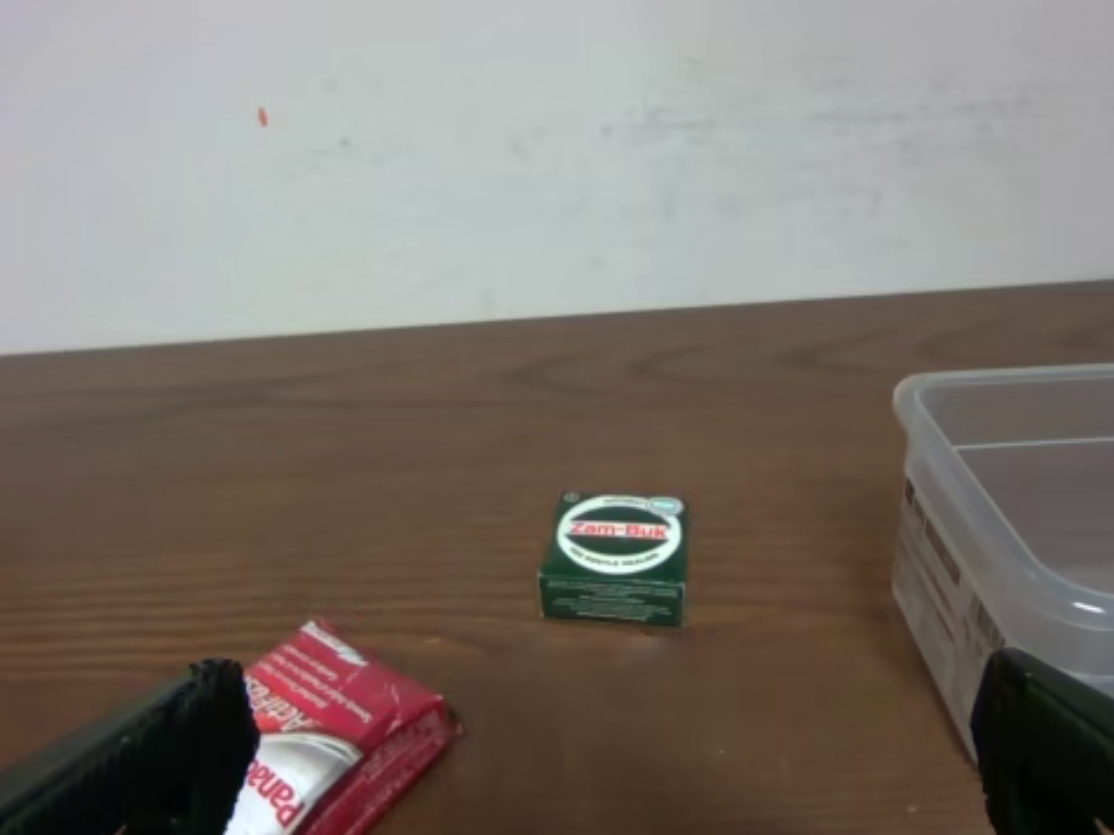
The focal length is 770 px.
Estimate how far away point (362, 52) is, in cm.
51.2
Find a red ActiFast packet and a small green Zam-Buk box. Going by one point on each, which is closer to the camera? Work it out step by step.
Red ActiFast packet: at (357, 728), depth: about 24.8 cm
Small green Zam-Buk box: at (613, 575), depth: about 32.1 cm
Comparison: 24.8 < 32.1
Closer: red ActiFast packet
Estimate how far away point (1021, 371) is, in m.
0.314
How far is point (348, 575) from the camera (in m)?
0.369
